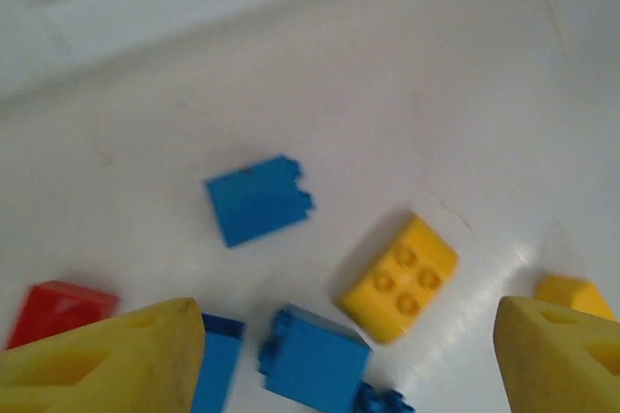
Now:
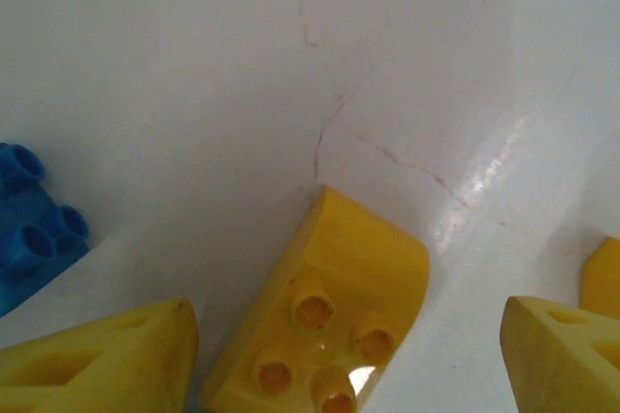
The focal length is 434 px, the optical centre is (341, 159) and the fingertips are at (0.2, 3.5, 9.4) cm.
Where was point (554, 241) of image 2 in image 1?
[522, 272]
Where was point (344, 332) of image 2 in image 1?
[419, 272]
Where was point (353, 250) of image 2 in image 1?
[426, 238]
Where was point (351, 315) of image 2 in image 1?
[422, 265]
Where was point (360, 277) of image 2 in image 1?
[428, 250]
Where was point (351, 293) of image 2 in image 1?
[424, 255]
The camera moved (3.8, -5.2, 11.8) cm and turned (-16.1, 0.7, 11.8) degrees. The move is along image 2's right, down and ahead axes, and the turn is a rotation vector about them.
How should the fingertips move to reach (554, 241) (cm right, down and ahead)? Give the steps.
Same point in image 1: (522, 272)
Lens distortion: small
Corrected for the turn = (522, 272) rotated by (16.1, -0.7, -11.8) degrees = (519, 111)
Shift in y = 111 − 241 = -130 px
Pixels from centre = 111 − 159 = -48 px
Depth = (focal length × move down − pixels from centre × move ahead) ÷ shift = (434 × (-5.2) − (-48) × 11.8) ÷ (-130) = (-2256.8 − (-566.4)) ÷ (-130) = -1690.4 ÷ (-130) = 13.0 cm
Right of the camera = (x − centre x) × depth ÷ focal length = (554 − 341) × 13.0 ÷ 434 = 6.4 cm
Down from the camera = (y − centre y) × depth ÷ focal length = (241 − 159) × 13.0 ÷ 434 = 2.5 cm
From the fingertips = (right, down, depth) − fingertips = (6.4, 2.5, 13.0) − (0.2, 3.5, 9.4) = (6.2, -1.0, 3.6) cm
Is that point where the fingertips would close? no
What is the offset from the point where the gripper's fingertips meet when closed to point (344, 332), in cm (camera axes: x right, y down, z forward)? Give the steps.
Same point in image 1: (419, 272)
Lens distortion: small
Corrected for the turn = (419, 272) rotated by (16.1, -0.7, -11.8) degrees = (420, 131)
Shift in y = 131 − 332 = -201 px
Pixels from centre = 131 − 159 = -28 px
Depth = (focal length × move down − pixels from centre × move ahead) ÷ shift = (434 × (-5.2) − (-28) × 11.8) ÷ (-201) = (-2256.8 − (-330.4)) ÷ (-201) = -1926.4 ÷ (-201) = 9.6 cm
Right of the camera = (x − centre x) × depth ÷ focal length = (344 − 341) × 9.6 ÷ 434 = 0.1 cm
Down from the camera = (y − centre y) × depth ÷ focal length = (332 − 159) × 9.6 ÷ 434 = 3.8 cm
From the fingertips = (right, down, depth) − fingertips = (0.1, 3.8, 9.6) − (0.2, 3.5, 9.4) = (-0.1, 0.3, 0.2) cm
Is that point where the fingertips would close? yes
